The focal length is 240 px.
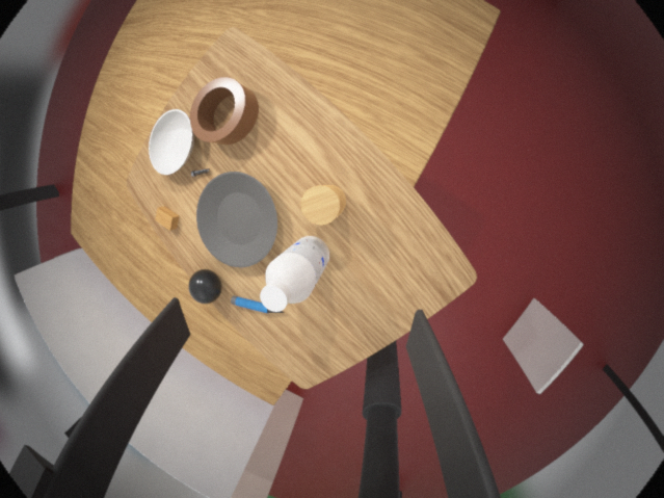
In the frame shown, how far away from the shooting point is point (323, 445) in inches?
64.68

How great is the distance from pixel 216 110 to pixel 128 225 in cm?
37.3

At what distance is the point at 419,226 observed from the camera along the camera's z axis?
35.7 cm

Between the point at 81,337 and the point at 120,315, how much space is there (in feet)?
0.544

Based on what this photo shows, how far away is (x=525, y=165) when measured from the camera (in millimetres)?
877

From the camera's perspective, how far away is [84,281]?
21.37 inches

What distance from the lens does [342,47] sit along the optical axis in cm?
29.7

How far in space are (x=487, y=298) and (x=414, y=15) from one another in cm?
125.3

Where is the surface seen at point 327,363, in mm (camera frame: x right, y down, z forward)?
(-8, 230, 455)

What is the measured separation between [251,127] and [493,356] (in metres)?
1.621

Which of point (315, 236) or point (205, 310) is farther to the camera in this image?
point (205, 310)

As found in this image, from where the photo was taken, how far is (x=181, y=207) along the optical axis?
0.418m

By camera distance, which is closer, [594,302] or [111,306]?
[111,306]

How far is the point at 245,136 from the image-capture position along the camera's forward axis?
0.362m

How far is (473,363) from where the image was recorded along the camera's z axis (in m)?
1.198

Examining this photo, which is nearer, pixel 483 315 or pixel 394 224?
pixel 394 224

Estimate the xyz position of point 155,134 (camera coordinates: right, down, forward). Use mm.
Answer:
(-349, -226, 357)
